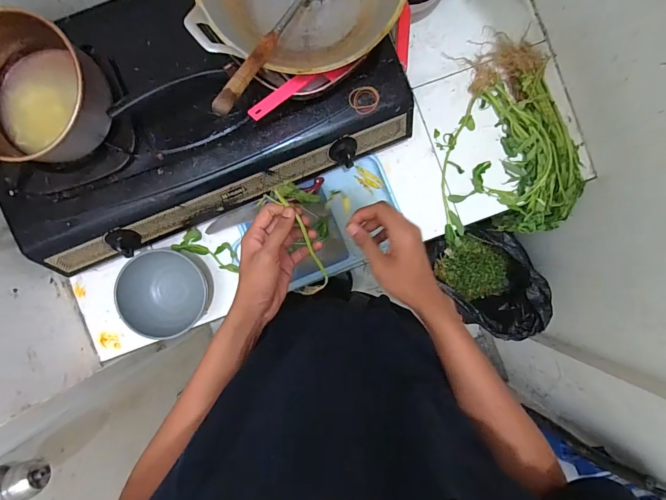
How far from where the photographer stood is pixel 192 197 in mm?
589

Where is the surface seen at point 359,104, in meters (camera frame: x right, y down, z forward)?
(0.045, -0.242, 0.575)

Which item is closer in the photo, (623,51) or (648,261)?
(623,51)

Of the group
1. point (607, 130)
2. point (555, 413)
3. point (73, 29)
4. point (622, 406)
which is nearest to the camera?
point (73, 29)

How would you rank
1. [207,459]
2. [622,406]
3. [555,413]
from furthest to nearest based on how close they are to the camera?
[555,413] → [622,406] → [207,459]

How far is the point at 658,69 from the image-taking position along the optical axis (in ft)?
1.706

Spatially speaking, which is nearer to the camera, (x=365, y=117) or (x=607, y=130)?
(x=365, y=117)

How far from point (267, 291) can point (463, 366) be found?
24.0 centimetres

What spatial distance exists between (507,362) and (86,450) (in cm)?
133.4

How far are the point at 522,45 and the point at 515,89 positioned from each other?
8.6 centimetres

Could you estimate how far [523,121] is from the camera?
2.189ft

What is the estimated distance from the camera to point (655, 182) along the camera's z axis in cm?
59.7

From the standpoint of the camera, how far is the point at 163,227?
618 millimetres

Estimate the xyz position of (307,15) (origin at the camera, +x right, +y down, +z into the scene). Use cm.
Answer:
(-4.0, -36.6, 53.8)

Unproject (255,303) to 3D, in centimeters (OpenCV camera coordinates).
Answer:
(-8.8, 6.1, 39.2)

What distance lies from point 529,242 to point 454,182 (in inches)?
16.62

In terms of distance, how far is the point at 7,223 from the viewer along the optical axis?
1.840ft

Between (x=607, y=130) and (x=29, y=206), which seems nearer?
(x=29, y=206)

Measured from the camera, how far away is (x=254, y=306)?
0.393 m

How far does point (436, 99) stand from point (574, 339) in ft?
2.460

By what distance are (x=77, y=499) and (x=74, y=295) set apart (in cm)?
36.9

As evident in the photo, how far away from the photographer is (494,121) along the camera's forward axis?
695mm

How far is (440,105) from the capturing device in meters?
0.699
